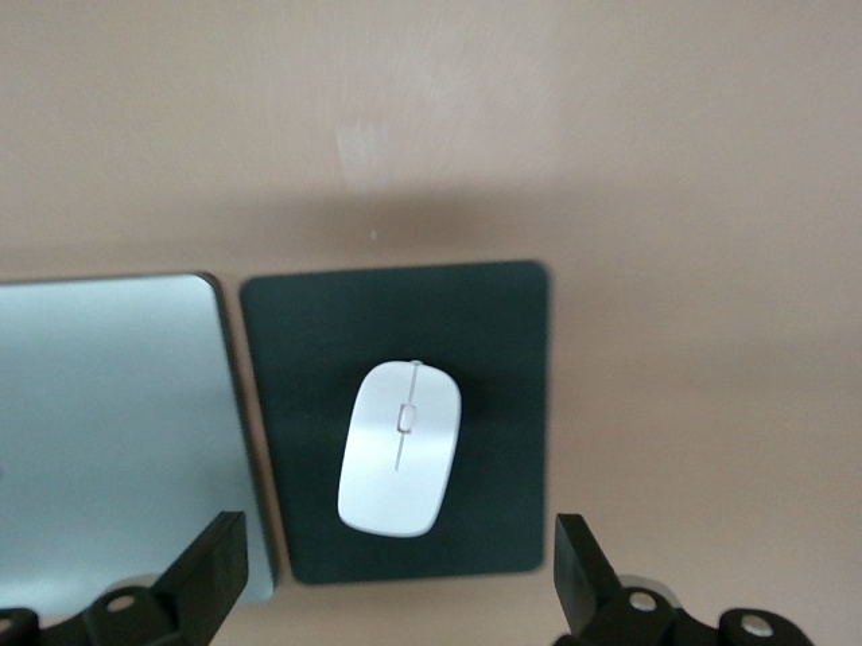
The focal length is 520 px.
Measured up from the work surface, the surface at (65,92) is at 0 centimeters.
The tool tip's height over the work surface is 13 centimeters.
